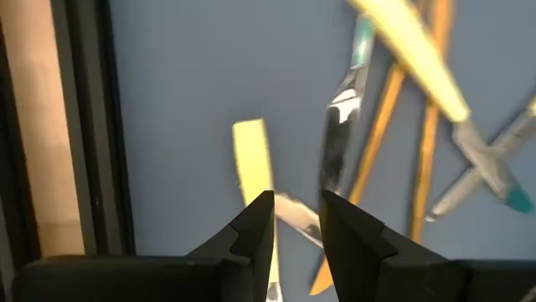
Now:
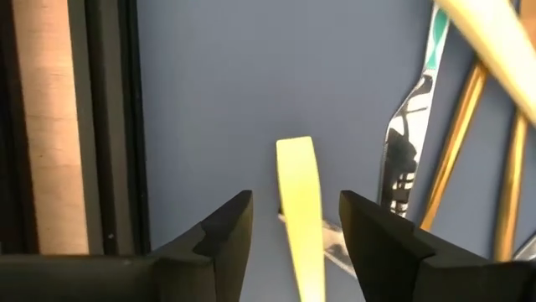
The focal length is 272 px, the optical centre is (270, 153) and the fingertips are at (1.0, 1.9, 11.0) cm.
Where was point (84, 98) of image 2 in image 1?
[69, 90]
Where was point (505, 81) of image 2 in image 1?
[419, 80]
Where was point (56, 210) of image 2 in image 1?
[48, 184]
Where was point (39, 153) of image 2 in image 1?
[32, 138]
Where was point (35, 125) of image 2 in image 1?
[27, 115]
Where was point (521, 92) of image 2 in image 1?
[433, 90]
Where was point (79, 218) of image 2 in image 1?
[71, 195]
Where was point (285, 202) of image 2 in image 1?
[242, 175]
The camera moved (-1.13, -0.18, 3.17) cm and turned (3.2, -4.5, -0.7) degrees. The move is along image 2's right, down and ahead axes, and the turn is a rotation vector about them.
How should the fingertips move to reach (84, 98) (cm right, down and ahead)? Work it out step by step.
Same point in image 1: (69, 90)
Lens distortion: small
Without the rotation = (69, 90) rotated by (-3.2, 4.5, 0.7) degrees = (103, 106)
Parallax in x = 103 - 84 = 19 px
Pixels from centre = 103 - 270 = -167 px
Depth = (focal length · move right - pixels from centre · move ahead) / parallax = (272 · (-1.13) - (-167) · 3.17) / 19 = (-307.36 - (-529.39)) / 19 = 222.03 / 19 = 11.7 cm
Right of the camera = (x - centre x) · depth / focal length = (84 - 270) · 11.7 / 272 = -8.0 cm
Down from the camera = (y - centre y) · depth / focal length = (98 - 153) · 11.7 / 272 = -2.4 cm
From the fingertips = (right, down, depth) - fingertips = (-8.0, -2.4, 11.7) - (1.0, 1.9, 11.0) = (-9.0, -4.3, 0.7) cm
Between the fingers? no
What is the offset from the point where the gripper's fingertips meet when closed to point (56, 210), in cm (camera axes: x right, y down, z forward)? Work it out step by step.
Same point in image 1: (48, 184)
Lens distortion: small
Without the rotation = (48, 184) rotated by (-3.2, 4.5, 0.7) degrees = (80, 195)
Parallax in x = 80 - 56 = 24 px
Pixels from centre = 80 - 270 = -190 px
Depth = (focal length · move right - pixels from centre · move ahead) / parallax = (272 · (-1.13) - (-190) · 3.17) / 24 = (-307.36 - (-602.3)) / 24 = 294.94 / 24 = 12.3 cm
Right of the camera = (x - centre x) · depth / focal length = (56 - 270) · 12.3 / 272 = -9.7 cm
Down from the camera = (y - centre y) · depth / focal length = (210 - 153) · 12.3 / 272 = 2.6 cm
From the fingertips = (right, down, depth) - fingertips = (-9.7, 2.6, 12.3) - (1.0, 1.9, 11.0) = (-10.7, 0.7, 1.3) cm
Between the fingers? no
